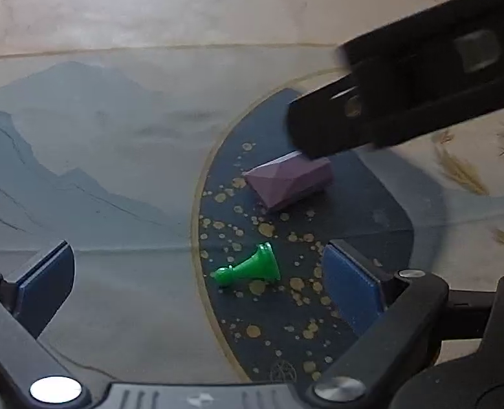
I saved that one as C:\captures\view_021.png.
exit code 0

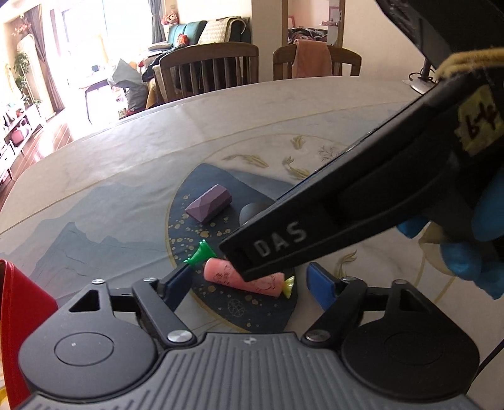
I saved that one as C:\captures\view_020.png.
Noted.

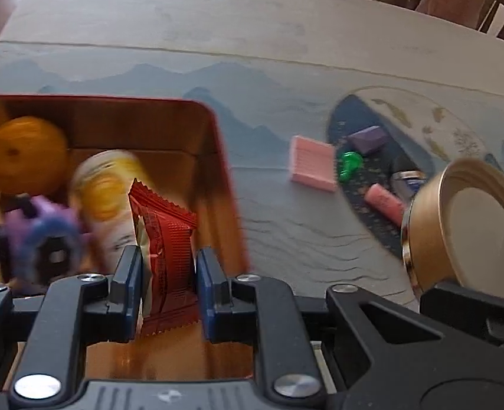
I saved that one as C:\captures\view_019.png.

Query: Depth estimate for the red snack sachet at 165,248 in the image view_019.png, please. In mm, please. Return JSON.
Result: {"result_mm": 155}
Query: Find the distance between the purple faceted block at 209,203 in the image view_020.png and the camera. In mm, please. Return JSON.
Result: {"result_mm": 192}
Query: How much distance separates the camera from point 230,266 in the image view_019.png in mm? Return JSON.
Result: {"result_mm": 249}
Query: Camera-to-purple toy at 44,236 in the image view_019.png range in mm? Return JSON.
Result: {"result_mm": 205}
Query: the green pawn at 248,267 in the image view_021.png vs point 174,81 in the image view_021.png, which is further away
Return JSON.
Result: {"result": "point 174,81 in the image view_021.png"}
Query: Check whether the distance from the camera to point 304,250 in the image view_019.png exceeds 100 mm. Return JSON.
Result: {"result": true}
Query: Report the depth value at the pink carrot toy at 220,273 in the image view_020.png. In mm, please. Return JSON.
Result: {"result_mm": 150}
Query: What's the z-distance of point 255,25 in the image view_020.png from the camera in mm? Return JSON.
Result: {"result_mm": 1517}
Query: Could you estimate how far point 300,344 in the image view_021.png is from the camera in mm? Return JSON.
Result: {"result_mm": 186}
